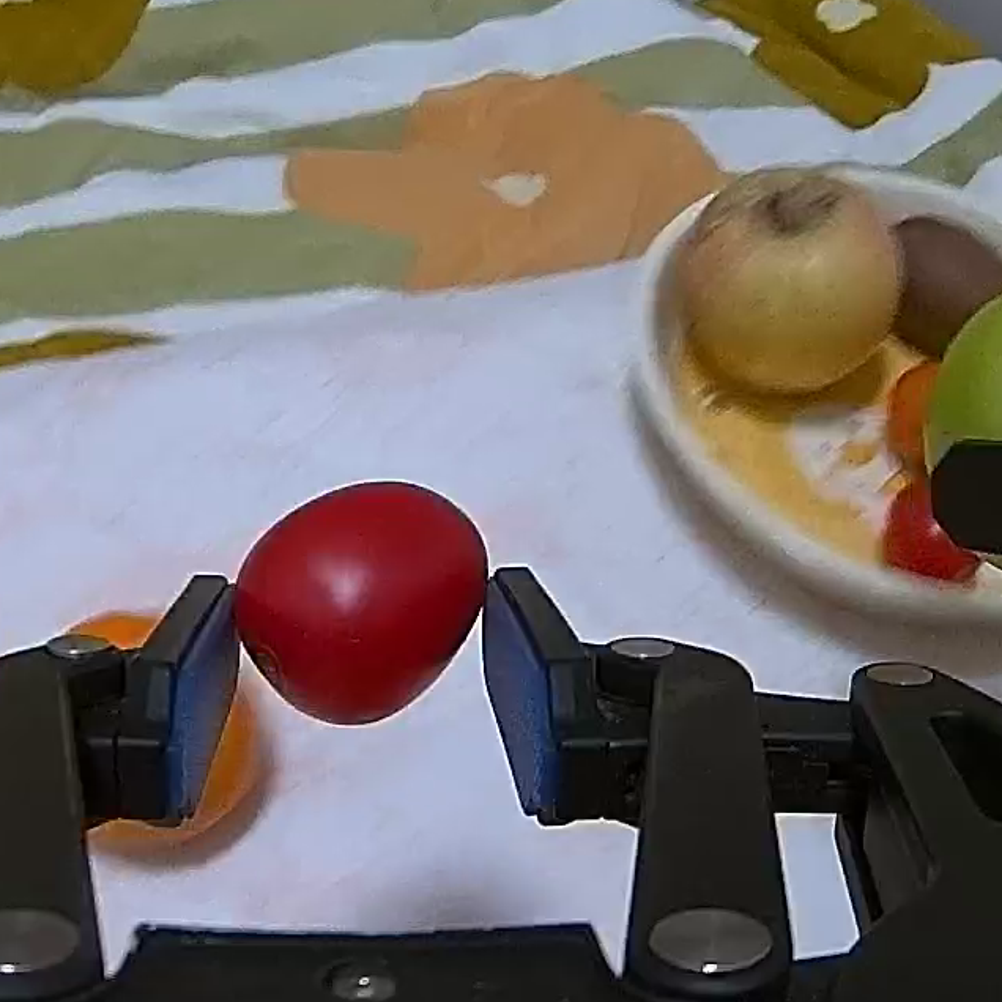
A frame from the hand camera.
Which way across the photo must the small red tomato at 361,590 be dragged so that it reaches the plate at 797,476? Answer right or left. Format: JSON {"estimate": "right"}
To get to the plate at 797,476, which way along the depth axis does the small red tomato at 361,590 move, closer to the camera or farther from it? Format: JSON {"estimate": "farther"}
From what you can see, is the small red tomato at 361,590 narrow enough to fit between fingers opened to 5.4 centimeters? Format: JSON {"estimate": true}
